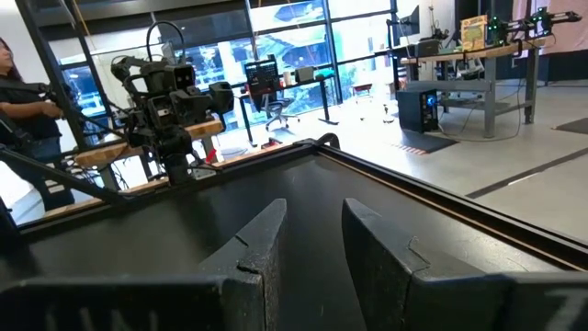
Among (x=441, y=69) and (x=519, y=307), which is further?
(x=441, y=69)

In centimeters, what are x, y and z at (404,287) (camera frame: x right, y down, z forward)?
(2.3, 2.5, 6.1)

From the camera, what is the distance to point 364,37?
13.246 feet

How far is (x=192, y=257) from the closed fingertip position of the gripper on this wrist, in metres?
0.332

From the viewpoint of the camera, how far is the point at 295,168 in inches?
24.71

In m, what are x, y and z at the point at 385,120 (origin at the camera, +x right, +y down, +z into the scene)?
(1.059, -0.497, 3.445)

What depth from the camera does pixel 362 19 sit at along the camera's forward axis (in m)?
3.982

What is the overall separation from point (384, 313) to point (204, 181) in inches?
23.46

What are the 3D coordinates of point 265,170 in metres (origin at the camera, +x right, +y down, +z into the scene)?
(-0.059, 0.014, 0.649)

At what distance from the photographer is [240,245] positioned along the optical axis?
71mm

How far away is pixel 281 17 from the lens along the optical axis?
3677mm

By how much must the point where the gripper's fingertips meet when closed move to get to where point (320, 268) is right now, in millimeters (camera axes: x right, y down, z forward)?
(19, 97, 219)

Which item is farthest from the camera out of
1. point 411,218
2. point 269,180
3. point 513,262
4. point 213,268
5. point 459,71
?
point 459,71

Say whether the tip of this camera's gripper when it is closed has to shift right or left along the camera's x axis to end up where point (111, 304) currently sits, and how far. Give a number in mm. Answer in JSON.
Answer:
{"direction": "left", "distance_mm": 32}

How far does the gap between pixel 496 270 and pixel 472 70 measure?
2.923 metres

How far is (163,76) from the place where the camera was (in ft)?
1.696

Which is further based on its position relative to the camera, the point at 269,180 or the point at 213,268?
the point at 269,180

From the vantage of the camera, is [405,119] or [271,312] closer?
[271,312]

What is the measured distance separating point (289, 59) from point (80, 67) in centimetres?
223.9

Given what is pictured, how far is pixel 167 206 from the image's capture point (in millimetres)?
560

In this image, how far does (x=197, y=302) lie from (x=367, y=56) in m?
4.435

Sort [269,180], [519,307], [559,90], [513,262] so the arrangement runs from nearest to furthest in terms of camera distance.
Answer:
[519,307] < [513,262] < [269,180] < [559,90]

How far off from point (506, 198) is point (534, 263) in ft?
5.450

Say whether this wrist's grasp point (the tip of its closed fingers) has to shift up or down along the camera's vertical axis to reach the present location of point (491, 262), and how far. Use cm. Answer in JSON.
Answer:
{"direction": "down", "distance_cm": 8.0}

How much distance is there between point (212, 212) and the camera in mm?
501

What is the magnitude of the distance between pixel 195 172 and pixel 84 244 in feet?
0.794

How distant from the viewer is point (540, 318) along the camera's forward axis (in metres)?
0.036
